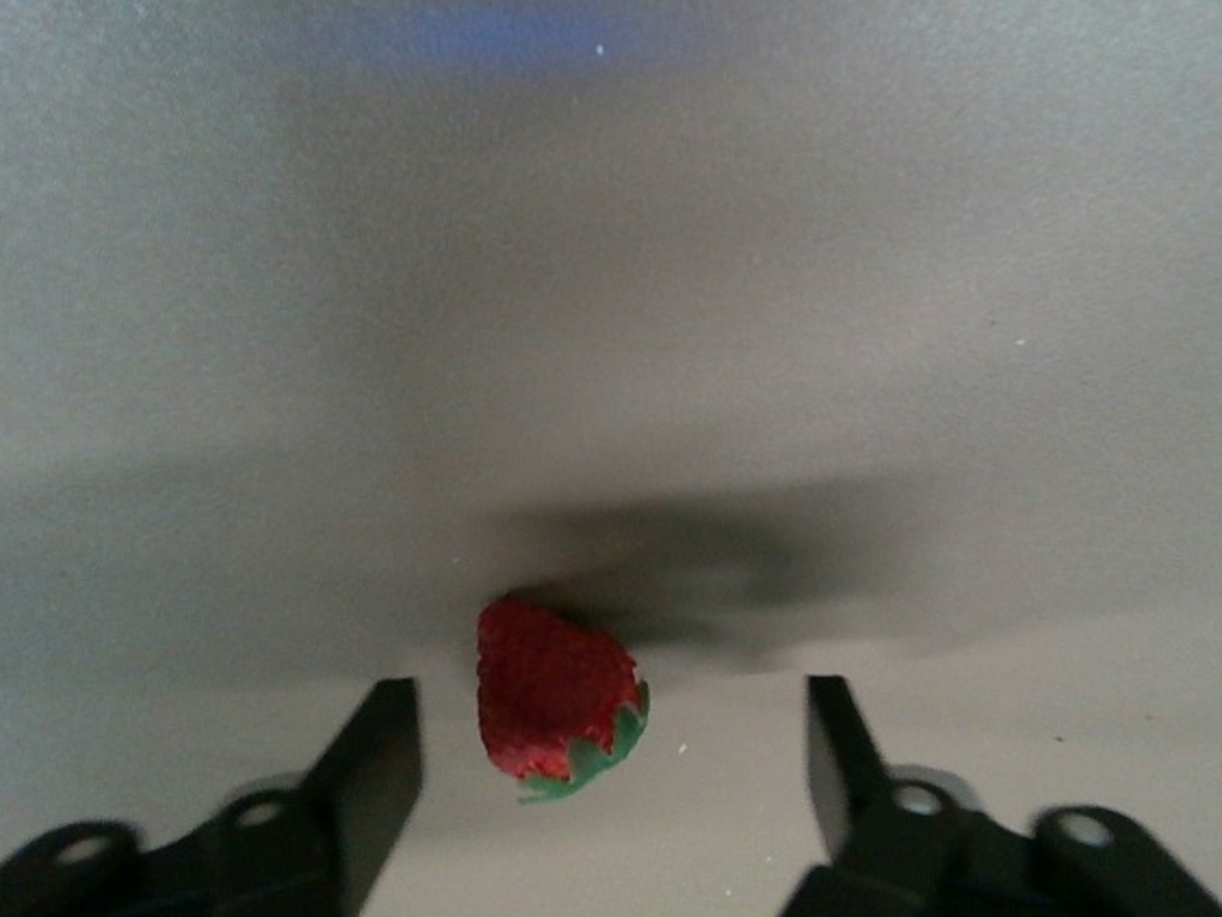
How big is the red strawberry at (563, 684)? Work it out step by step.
Real size ≈ 3.1 cm
Endpoints: (563, 621), (563, 794)
Apparent size = 794 − 621 = 173 px
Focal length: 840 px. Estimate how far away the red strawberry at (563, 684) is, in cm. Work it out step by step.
Distance = focal length × real size ÷ apparent size = 840 × 3.1 ÷ 173 = 15.1 cm
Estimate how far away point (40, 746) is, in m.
0.193
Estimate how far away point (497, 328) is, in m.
0.138
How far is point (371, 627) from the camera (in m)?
0.173
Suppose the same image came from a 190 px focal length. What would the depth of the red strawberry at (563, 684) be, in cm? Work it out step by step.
Distance = focal length × real size ÷ apparent size = 190 × 3.1 ÷ 173 = 3.4 cm
